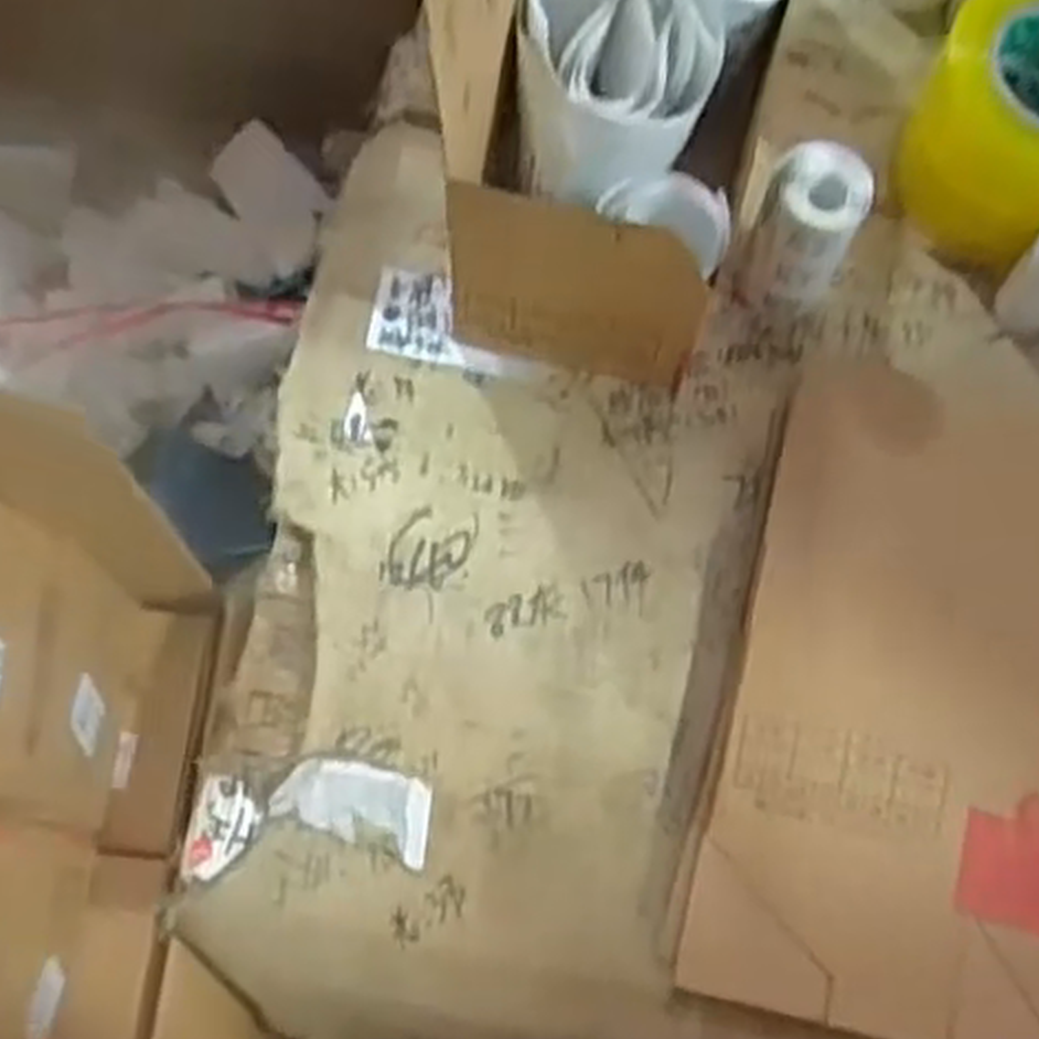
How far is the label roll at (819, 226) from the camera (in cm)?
65.5
